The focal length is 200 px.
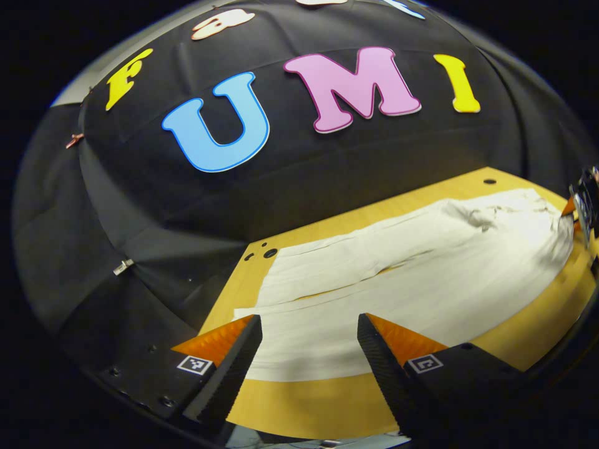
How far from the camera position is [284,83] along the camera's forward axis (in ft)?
1.417

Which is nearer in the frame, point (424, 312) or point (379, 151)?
point (424, 312)

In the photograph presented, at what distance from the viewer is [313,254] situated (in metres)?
0.565

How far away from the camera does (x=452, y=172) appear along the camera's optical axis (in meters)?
0.580

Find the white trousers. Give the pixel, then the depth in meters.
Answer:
(409, 281), 0.325 meters

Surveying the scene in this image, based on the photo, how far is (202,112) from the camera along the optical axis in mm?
474

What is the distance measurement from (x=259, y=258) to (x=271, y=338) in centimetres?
39.3

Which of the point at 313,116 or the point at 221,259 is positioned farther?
the point at 221,259

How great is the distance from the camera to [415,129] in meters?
0.489

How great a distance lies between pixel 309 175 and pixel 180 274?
0.701 m

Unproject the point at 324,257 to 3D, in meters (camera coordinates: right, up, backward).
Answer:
(0.067, -0.101, -0.524)

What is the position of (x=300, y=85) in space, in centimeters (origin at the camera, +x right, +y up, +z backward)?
(-0.3, 44.5, -43.6)

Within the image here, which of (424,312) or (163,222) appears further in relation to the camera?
(163,222)

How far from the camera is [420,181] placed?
61.2 centimetres

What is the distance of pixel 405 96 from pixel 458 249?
509 millimetres

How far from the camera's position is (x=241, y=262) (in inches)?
28.53

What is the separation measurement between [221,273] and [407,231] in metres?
0.779

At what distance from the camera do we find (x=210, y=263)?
2.659ft
